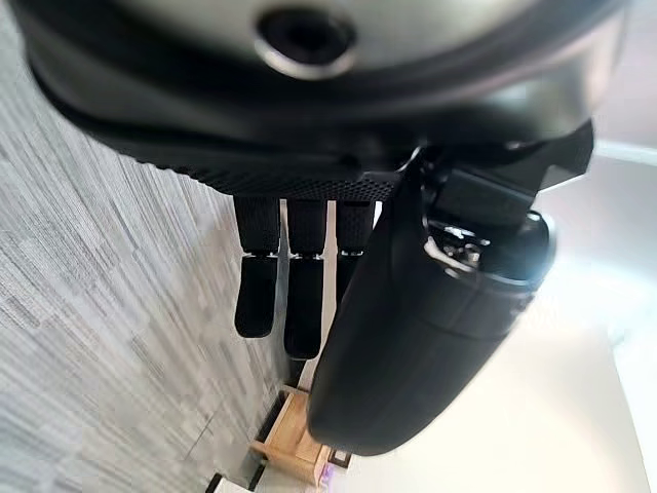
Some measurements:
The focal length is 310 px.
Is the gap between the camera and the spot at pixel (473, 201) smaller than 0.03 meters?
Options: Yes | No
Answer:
No
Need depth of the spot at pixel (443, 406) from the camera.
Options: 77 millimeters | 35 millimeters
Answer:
77 millimeters
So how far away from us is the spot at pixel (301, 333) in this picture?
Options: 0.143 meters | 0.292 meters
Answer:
0.143 meters
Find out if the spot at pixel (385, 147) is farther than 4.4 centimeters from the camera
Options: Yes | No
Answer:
Yes
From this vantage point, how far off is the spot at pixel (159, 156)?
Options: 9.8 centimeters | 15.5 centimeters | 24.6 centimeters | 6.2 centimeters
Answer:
6.2 centimeters
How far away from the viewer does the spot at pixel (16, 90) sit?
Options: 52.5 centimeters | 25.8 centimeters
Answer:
52.5 centimeters
